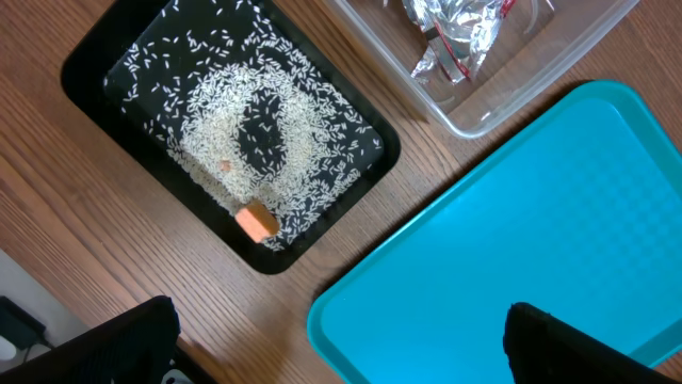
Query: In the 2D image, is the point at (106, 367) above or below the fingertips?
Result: The point at (106, 367) appears below the fingertips in the 2D image.
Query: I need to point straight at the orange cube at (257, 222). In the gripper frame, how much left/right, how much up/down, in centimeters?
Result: It's 7.9 cm to the left and 9.4 cm down in the gripper's frame.
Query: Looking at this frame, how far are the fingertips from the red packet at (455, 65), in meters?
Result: roughly 0.292 m
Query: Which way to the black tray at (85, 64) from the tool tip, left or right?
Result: Left, that's it.
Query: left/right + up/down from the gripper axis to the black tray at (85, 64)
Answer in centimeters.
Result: In gripper coordinates, pointing the fingers straight at the black tray at (85, 64) calls for a shift of 23.3 cm to the left and 4.0 cm up.
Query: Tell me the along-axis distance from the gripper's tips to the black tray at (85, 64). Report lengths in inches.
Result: Close to 10.2 in.
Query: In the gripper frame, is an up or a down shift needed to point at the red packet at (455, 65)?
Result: To aim directly at the red packet at (455, 65), the end effector must shift, in its own frame, up.
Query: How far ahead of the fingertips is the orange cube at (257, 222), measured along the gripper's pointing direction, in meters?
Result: About 0.207 m, forward only.
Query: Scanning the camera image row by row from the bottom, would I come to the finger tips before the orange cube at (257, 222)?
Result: Yes.
